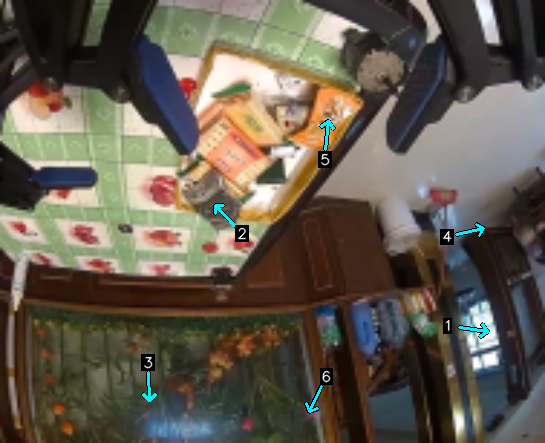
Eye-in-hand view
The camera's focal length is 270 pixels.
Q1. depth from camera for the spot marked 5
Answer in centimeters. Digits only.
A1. 31.6

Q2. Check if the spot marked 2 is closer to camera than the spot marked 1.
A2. Yes.

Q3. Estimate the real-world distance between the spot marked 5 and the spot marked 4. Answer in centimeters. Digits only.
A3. 385.4

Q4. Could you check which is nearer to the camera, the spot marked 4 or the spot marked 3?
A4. spot marked 3

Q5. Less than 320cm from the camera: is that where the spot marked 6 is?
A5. Yes.

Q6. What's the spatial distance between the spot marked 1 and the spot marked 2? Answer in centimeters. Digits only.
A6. 605.7

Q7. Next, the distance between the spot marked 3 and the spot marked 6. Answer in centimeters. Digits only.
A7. 91.4

